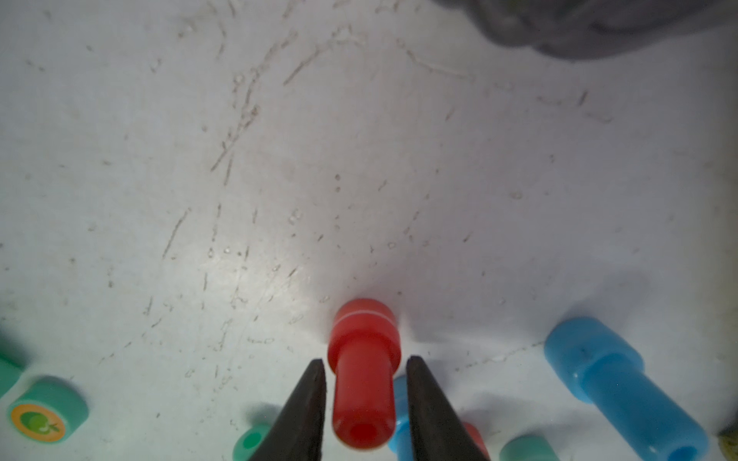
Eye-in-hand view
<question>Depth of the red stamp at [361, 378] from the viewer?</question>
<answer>~7.5 cm.</answer>
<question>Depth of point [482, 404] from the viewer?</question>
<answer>~11.8 cm.</answer>
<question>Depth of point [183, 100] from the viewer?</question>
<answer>~7.8 cm.</answer>
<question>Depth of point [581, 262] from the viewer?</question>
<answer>~9.5 cm.</answer>
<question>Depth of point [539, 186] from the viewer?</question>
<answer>~8.6 cm.</answer>
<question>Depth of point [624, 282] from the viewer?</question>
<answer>~9.8 cm.</answer>
